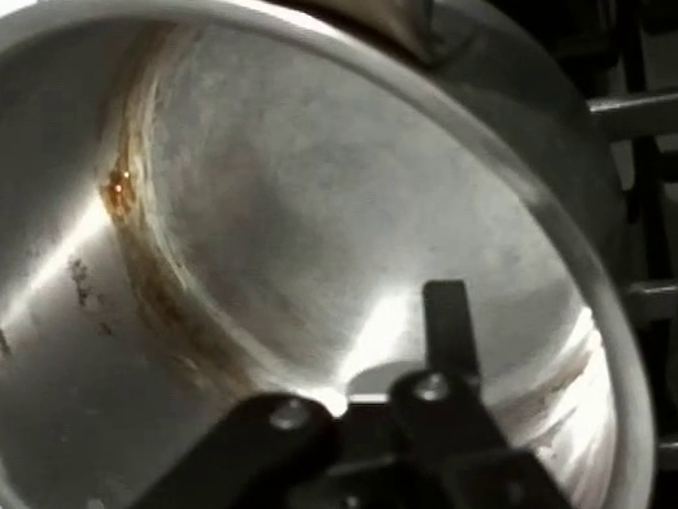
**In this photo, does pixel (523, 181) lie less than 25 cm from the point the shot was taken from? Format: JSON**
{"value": true}

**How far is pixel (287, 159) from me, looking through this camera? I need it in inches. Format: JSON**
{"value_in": 9.4}

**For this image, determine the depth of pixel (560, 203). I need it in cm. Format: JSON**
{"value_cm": 12.9}

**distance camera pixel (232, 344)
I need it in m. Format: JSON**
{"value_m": 0.264}

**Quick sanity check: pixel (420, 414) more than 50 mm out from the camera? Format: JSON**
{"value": true}

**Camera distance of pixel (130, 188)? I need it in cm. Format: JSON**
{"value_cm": 24.6}

